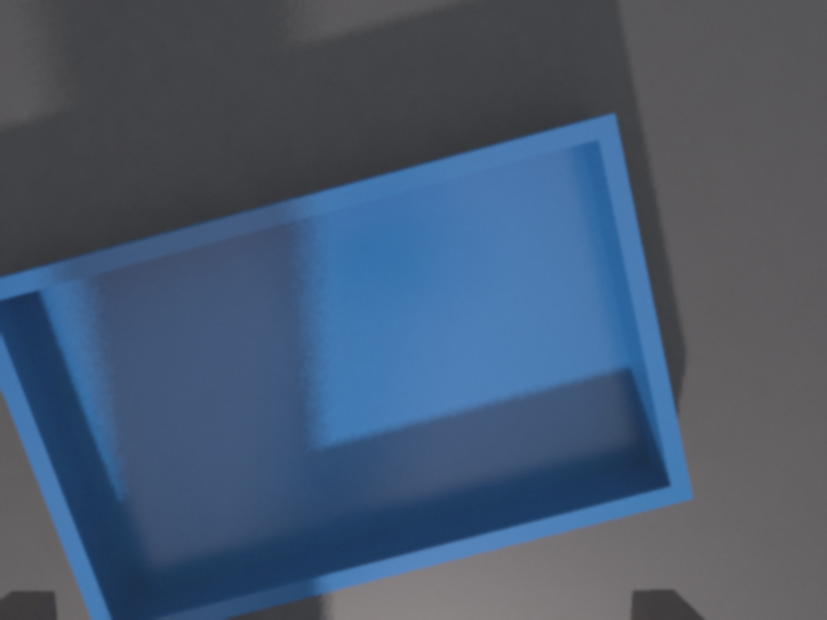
If the jaws kept going straight ahead, would they pass within 0.01 m of the tray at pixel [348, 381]?
a) Yes
b) No
Answer: b) No
Is the spot at pixel [768, 58] on the left or right of the gripper as seen in the photo?
a) right
b) left
Answer: a) right
Is the spot at pixel [577, 149] on the left or right of the gripper as seen in the photo?
a) left
b) right
Answer: b) right
Operator question: is the spot at pixel [758, 305] on the right of the gripper?
a) No
b) Yes
Answer: b) Yes
